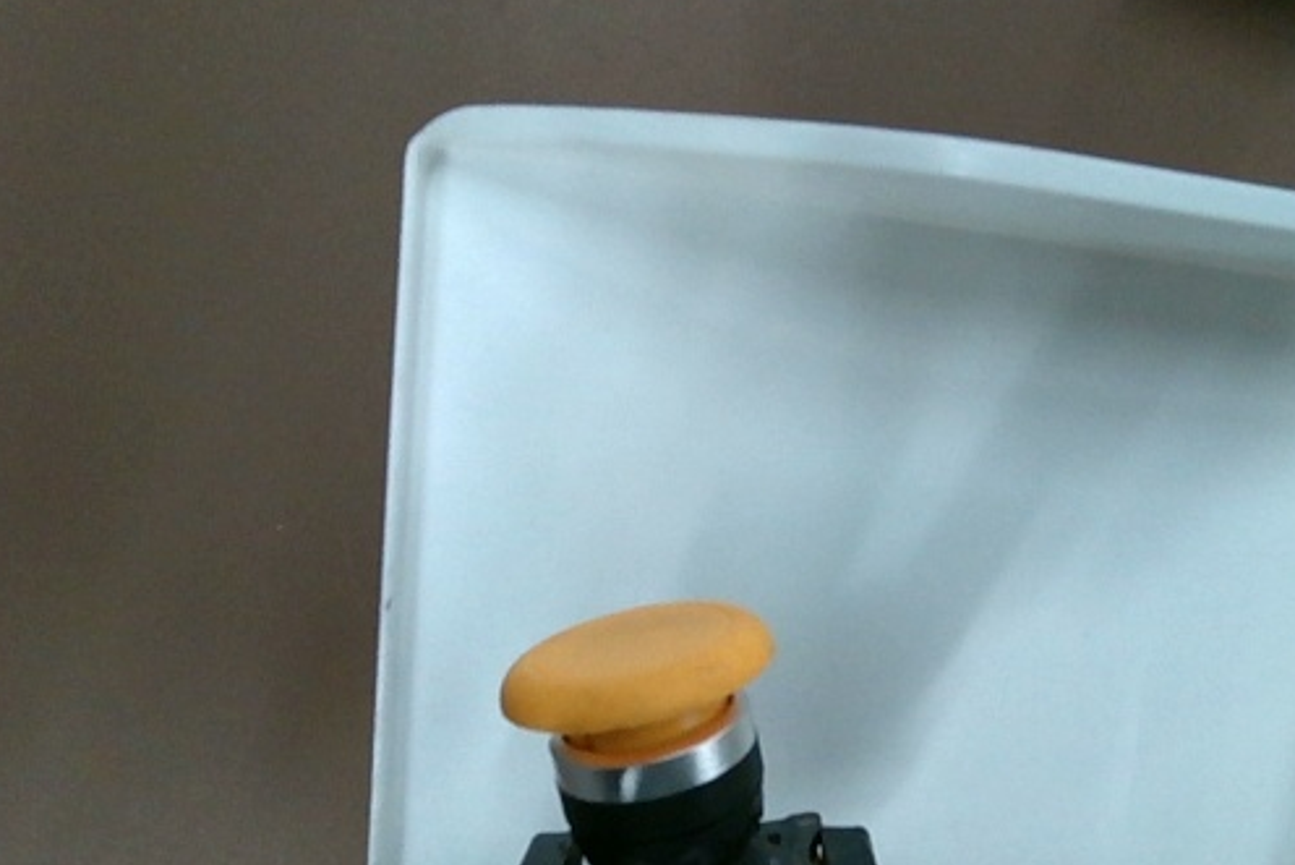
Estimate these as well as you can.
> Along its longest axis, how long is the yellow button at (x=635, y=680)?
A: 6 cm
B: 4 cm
B
